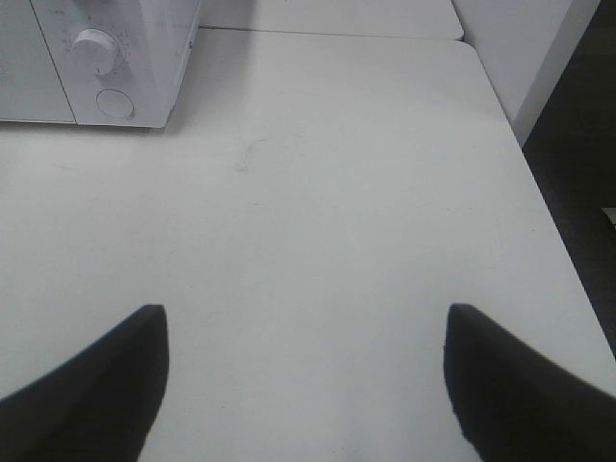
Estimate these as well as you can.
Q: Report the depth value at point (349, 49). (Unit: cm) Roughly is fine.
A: Looks like 67 centimeters.
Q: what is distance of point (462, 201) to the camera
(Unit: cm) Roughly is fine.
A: About 49 centimeters.
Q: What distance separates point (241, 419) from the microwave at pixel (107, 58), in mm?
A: Roughly 327 millimeters in a straight line.
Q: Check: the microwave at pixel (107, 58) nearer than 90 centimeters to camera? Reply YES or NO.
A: YES
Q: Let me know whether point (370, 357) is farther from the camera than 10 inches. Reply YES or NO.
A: YES
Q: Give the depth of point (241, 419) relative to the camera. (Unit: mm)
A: 337 millimeters, roughly.
